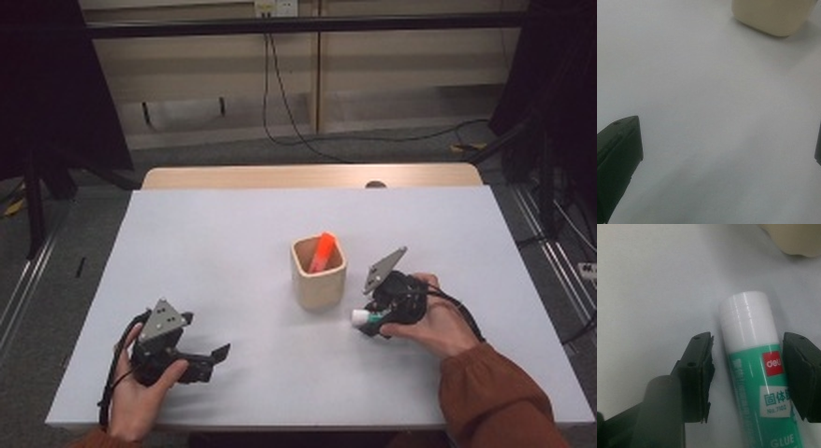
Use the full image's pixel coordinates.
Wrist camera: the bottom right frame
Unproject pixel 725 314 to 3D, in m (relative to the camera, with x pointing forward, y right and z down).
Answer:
(0.096, 0.008, -0.010)

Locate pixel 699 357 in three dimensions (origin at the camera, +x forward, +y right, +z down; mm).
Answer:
(74, -3, 8)

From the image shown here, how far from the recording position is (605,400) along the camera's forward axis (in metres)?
0.115

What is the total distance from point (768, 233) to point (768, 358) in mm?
83

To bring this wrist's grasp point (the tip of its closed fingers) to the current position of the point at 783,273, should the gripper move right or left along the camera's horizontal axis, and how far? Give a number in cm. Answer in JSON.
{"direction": "right", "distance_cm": 2.4}

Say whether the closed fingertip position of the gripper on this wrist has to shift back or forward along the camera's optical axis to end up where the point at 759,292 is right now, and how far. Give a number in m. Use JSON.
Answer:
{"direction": "back", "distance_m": 0.019}

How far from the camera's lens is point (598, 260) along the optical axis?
0.432 ft

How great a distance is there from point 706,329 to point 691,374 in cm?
5.0

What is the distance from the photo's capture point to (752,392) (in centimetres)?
8.3

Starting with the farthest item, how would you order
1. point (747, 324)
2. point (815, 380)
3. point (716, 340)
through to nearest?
point (716, 340)
point (747, 324)
point (815, 380)

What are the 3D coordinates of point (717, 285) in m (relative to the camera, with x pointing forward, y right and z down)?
(0.119, 0.005, -0.030)

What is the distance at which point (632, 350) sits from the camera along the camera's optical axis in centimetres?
11.8

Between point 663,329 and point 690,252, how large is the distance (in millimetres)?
50

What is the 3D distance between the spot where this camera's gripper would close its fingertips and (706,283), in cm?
4.4

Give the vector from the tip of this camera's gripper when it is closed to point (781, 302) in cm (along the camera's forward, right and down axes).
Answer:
(0.2, 2.1, -2.6)

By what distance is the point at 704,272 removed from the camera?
0.399ft

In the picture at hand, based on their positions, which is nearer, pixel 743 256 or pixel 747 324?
pixel 747 324

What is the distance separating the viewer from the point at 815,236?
3.54 inches

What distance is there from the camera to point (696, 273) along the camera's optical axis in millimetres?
122

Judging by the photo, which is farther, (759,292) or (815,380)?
(759,292)

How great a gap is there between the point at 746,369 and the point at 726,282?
5.7 centimetres

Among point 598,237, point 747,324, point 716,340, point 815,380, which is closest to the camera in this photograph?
point 815,380

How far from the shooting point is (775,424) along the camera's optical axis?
3.09 inches

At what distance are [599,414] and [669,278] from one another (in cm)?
8.5

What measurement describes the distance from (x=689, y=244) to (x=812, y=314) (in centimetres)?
8.5

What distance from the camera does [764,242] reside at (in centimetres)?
12.0

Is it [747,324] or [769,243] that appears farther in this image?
[769,243]
